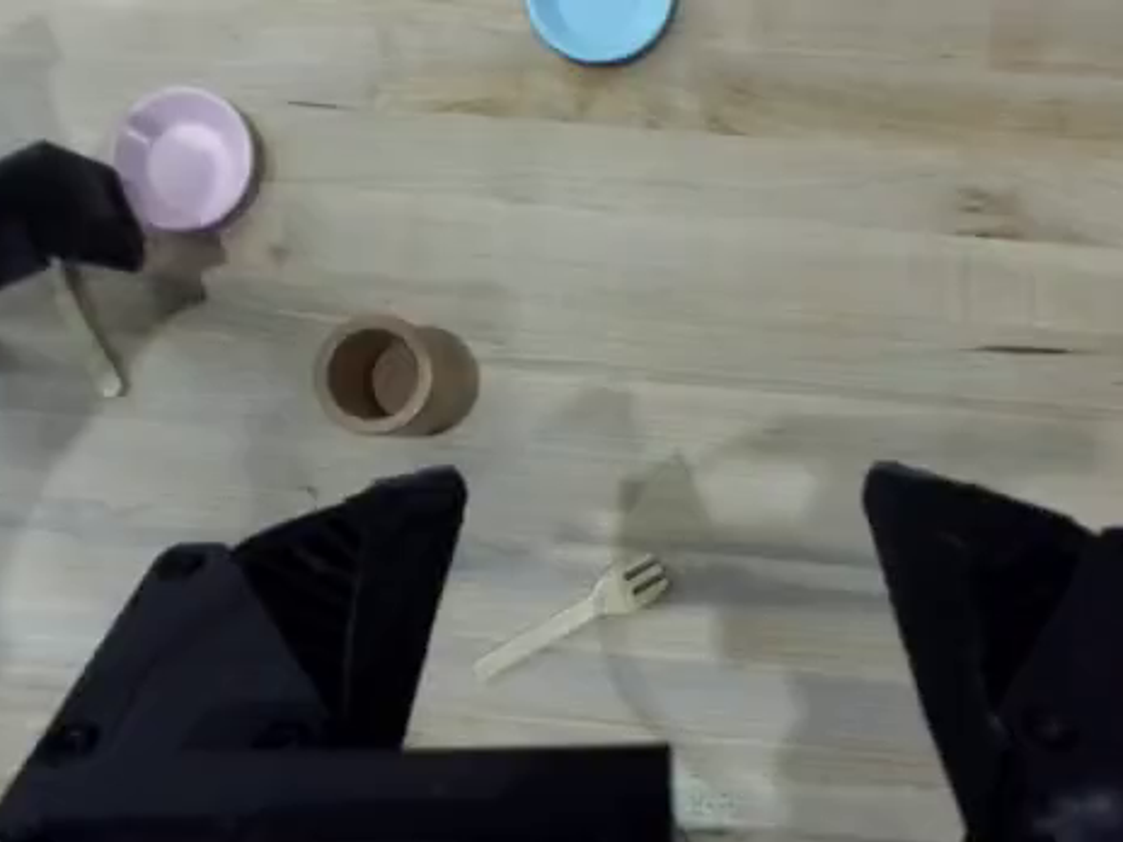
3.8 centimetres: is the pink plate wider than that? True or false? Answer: True.
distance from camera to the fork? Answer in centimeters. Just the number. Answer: 46.7
